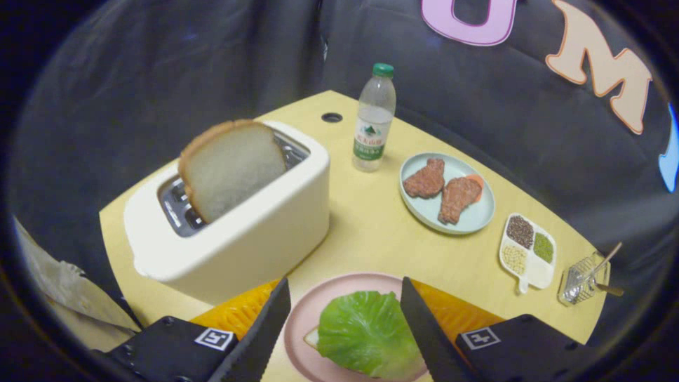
What's the distance from my viewpoint to the cream toaster at [236, 226] in cm? No need to be exact.
Answer:
Depth: 16cm.
Estimate how far from the lens the leafy greens at [368, 341] is. Give it in cm. No need to be exact.
Answer:
About 15cm from the camera.
How far is pixel [462, 296] from me, looking through this camera in cm? No need to be exact.
Answer:
It's roughly 28cm from the lens.
Give the depth of pixel [487, 60] relative to the camera. Give it in cm. No need to be exact.
Answer:
The depth is 37cm.
